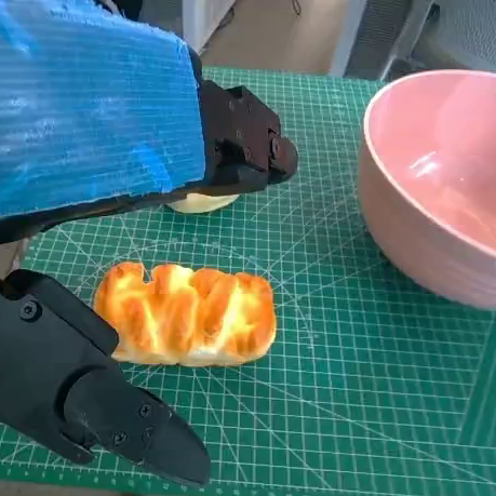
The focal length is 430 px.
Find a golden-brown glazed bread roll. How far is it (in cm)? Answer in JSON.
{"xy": [206, 316], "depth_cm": 24.9}
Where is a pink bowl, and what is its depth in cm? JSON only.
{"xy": [456, 183], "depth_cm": 37.1}
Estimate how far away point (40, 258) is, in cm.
32.0
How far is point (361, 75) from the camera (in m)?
1.500
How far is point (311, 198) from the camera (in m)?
0.371
